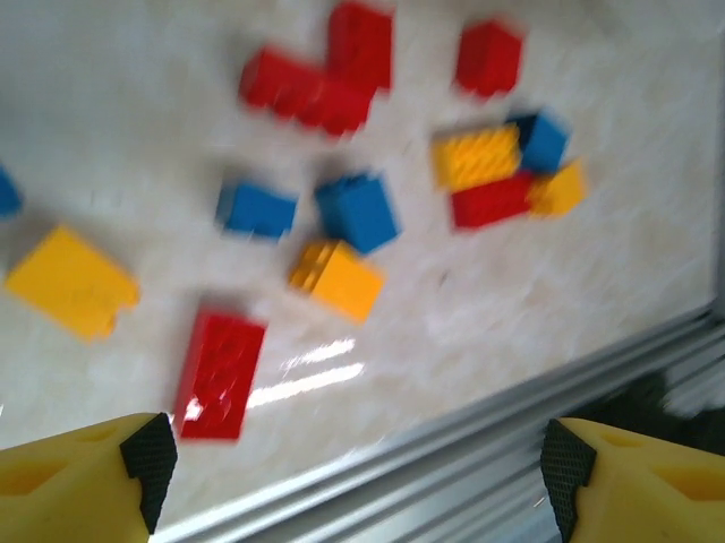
Operator: To reach the blue brick at pixel (542, 138), which is stationary, would the yellow brick at pixel (66, 279) move closer to the camera or farther from the camera?
Robot: Farther.
Operator: With the yellow brick at pixel (66, 279) as the goal, is the required motion of the blue brick at pixel (542, 138) to the left or to the right in the image?
Robot: Left.
Operator: Is the width of the blue lego at pixel (356, 212) small enough for fingers that open to 0.017 m? Return a boolean.
Robot: False
Operator: Which side of the image would the yellow brick at pixel (66, 279) move toward on its way to the blue lego at pixel (356, 212), the left or the right?
Robot: Right.
Operator: Judging by the image, which way, down or up, should the yellow brick at pixel (66, 279) go to reach the blue brick at pixel (542, 138)?
Robot: Up.
